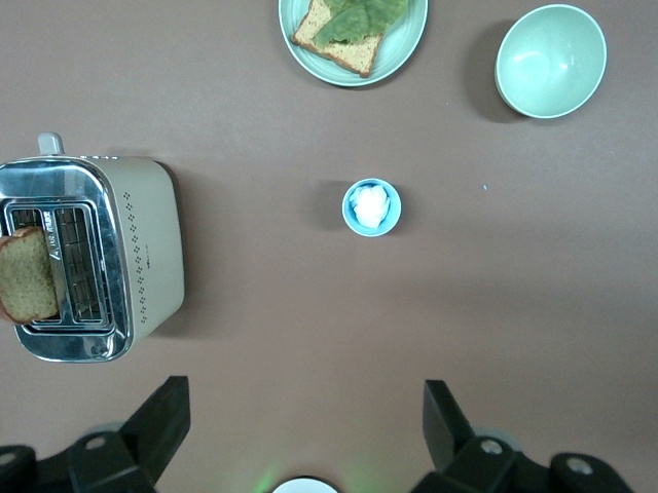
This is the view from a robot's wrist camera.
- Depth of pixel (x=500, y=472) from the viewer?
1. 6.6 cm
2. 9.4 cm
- 2. 9.4 cm
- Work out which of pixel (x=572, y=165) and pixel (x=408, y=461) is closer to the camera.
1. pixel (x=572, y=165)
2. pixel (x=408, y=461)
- 1. pixel (x=572, y=165)
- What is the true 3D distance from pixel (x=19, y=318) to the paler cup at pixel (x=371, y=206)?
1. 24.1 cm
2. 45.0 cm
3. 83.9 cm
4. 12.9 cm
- 2. 45.0 cm
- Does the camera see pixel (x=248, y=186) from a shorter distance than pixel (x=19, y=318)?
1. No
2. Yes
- 1. No
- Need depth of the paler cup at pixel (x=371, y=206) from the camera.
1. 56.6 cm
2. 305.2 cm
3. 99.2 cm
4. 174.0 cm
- 1. 56.6 cm
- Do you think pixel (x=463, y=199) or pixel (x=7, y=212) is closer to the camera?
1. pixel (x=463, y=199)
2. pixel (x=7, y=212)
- 2. pixel (x=7, y=212)
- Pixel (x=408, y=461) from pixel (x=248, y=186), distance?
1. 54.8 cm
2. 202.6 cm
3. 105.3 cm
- 1. 54.8 cm
